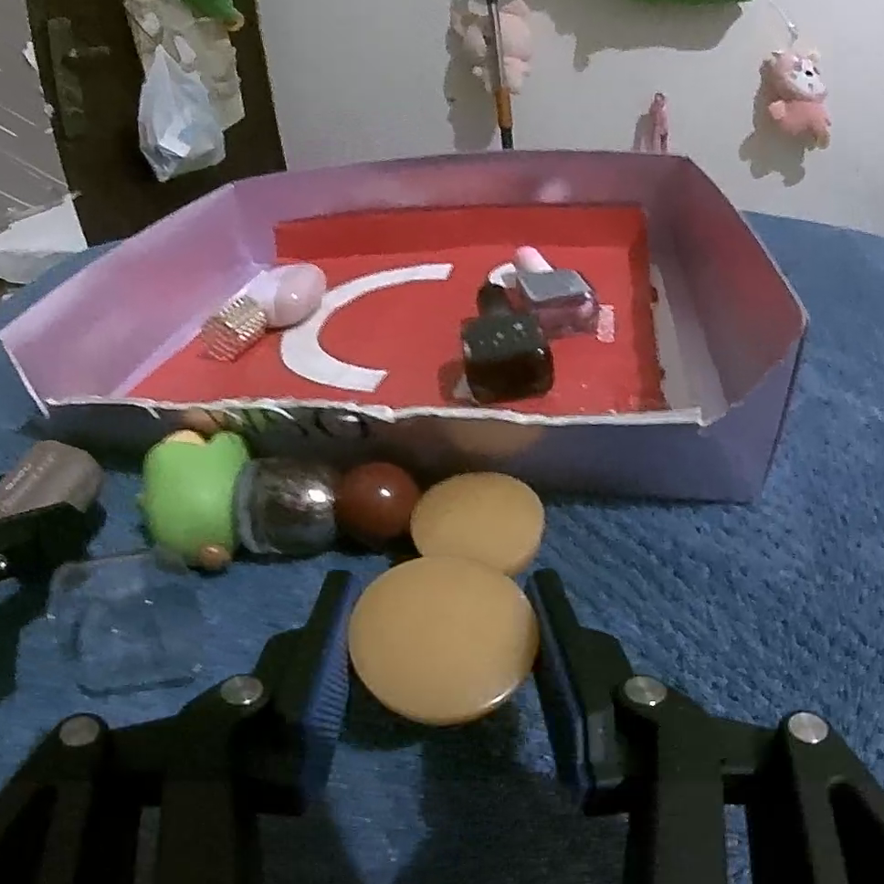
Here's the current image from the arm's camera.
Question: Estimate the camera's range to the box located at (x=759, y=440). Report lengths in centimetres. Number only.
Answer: 14.7

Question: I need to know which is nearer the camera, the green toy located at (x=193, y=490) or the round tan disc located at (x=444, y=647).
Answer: round tan disc

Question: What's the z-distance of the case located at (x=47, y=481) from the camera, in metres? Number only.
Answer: 0.163

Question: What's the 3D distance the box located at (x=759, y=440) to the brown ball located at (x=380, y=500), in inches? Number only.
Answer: 4.5

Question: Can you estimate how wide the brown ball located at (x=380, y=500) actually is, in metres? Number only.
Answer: 0.024

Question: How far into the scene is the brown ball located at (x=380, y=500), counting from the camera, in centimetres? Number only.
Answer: 16.5

